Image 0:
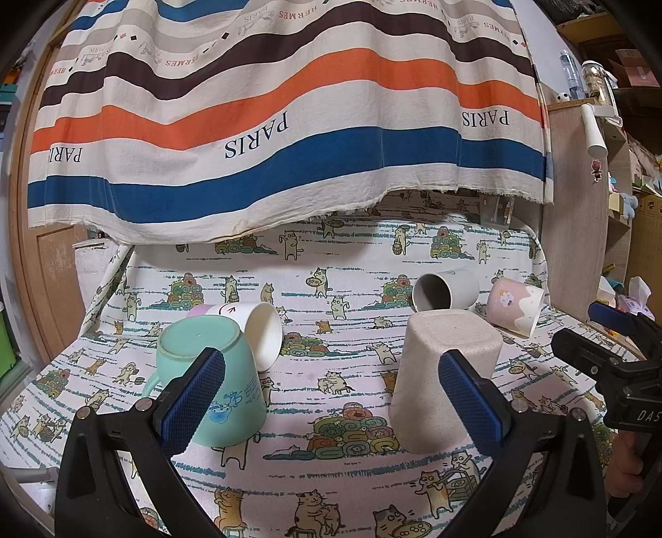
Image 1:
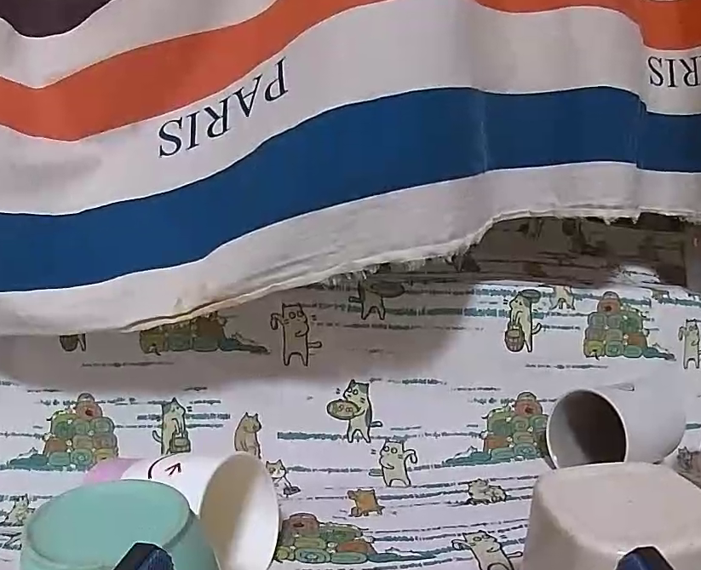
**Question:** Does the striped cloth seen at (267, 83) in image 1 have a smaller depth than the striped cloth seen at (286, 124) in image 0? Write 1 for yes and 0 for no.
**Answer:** 0

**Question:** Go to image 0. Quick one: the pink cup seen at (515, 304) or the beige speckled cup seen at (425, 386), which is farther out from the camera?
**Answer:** pink cup

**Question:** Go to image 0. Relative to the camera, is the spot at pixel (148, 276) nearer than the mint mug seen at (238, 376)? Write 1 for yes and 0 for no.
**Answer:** 0

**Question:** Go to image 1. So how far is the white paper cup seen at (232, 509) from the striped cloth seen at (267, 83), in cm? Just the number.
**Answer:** 29.4

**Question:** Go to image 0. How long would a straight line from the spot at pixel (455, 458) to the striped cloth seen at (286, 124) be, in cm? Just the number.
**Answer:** 43.1

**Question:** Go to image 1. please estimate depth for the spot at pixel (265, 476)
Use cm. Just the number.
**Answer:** 28.4

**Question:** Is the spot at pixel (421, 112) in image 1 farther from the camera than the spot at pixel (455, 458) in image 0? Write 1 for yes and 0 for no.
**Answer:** 1

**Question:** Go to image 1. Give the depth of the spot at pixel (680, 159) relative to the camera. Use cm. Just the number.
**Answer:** 46.3

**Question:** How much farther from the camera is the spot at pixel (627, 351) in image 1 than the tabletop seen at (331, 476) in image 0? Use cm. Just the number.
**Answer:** 30.4

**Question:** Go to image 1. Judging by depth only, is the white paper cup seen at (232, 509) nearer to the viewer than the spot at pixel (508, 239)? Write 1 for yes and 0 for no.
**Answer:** 1

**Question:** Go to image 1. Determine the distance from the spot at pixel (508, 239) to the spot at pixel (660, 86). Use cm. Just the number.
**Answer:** 25.8

